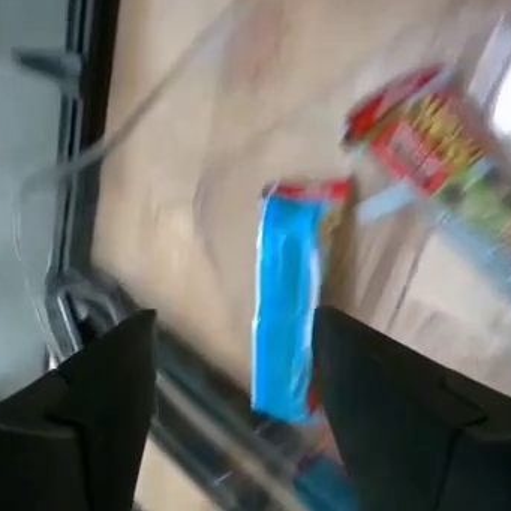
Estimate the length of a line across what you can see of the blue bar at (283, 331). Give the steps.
True span ≈ 11.8 cm
Endpoints: (269, 419), (310, 179)
Span in pixels = √((310 − 269)² + (419 − 179)²) = 243 px
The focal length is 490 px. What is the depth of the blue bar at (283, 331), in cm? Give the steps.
Distance = focal length × true span / span in pixels = 490 × 11.8 / 243 = 23.8 cm
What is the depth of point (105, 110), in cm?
33.4
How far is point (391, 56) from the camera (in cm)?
19.7
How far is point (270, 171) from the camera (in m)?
0.251
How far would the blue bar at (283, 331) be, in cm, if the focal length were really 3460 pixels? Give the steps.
Distance = focal length × true span / span in pixels = 3460 × 11.8 / 243 = 168.0 cm
